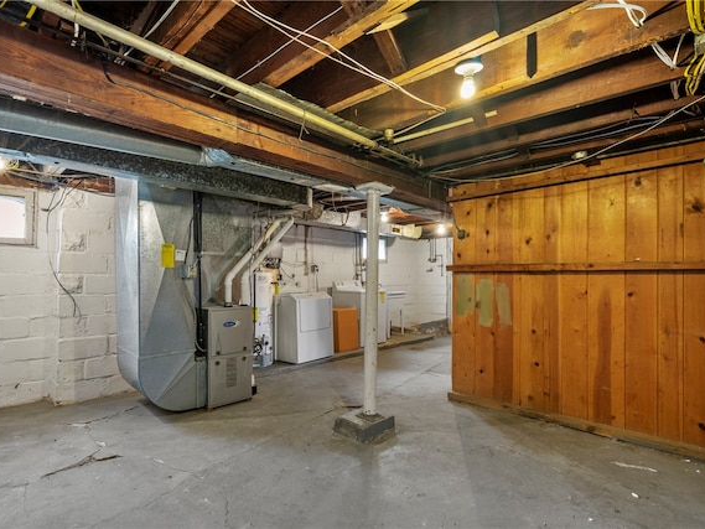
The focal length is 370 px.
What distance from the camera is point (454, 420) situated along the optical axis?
2.99m

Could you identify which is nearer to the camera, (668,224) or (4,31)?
(4,31)

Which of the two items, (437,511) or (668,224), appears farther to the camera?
(668,224)

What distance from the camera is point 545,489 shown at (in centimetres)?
204

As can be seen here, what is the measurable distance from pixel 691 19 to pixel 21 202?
14.9 ft

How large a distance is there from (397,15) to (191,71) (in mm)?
842

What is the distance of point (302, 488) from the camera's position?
202cm

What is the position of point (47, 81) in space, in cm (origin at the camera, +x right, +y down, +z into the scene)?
(-115, -69, 136)

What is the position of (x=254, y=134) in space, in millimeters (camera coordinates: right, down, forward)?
(-556, -737, 2066)

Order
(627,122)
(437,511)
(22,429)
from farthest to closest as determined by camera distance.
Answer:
(22,429) → (627,122) → (437,511)

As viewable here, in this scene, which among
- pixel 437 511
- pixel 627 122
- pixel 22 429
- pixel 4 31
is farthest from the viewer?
pixel 22 429

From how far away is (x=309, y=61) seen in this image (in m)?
1.56

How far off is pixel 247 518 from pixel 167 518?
0.38 metres

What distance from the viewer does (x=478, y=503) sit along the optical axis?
1.91 meters

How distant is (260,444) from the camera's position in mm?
2537

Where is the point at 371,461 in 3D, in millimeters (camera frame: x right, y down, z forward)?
(115, 1243, 2327)

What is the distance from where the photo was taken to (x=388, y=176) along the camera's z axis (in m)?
2.93

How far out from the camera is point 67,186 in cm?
329

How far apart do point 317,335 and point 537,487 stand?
3.28m

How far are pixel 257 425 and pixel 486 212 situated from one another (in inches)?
105

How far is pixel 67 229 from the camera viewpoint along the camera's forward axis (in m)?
3.28

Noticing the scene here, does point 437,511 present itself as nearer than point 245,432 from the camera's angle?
Yes

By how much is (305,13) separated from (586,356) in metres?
2.93
